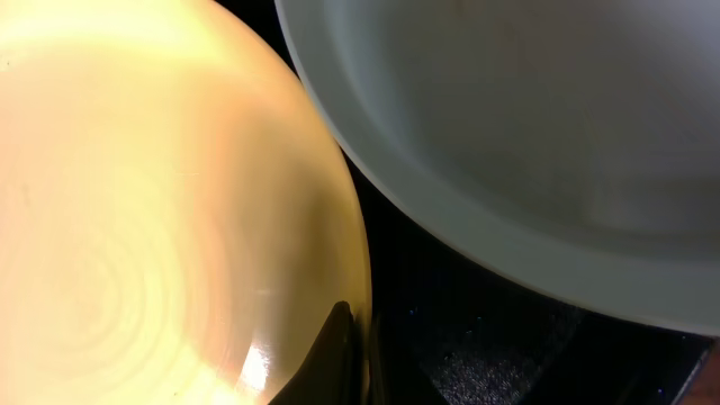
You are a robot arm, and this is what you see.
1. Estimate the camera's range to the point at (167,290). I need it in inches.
4.2 inches
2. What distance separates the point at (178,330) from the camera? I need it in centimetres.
10.6 centimetres
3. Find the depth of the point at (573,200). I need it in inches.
3.6 inches
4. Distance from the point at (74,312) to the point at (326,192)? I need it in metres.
0.086 metres
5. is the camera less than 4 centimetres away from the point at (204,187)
No
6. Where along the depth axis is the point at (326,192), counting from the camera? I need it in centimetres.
10.1 centimetres
